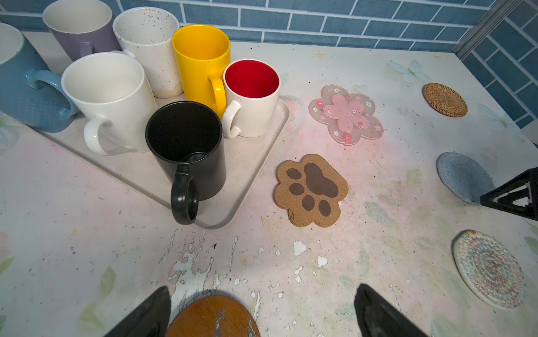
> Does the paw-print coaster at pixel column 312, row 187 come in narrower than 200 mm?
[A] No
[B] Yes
[B]
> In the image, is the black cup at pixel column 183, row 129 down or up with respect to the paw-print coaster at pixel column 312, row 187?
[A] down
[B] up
[B]
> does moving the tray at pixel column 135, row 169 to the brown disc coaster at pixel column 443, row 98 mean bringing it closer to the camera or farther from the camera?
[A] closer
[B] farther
[B]
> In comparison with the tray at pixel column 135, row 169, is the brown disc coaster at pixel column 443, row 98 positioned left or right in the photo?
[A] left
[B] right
[B]
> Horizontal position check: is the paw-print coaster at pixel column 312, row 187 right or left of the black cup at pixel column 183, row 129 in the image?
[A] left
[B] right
[B]
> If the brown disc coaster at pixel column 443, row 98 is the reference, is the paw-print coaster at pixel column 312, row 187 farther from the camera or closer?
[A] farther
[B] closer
[B]
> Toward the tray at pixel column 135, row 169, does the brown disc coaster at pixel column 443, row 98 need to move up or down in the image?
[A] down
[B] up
[A]
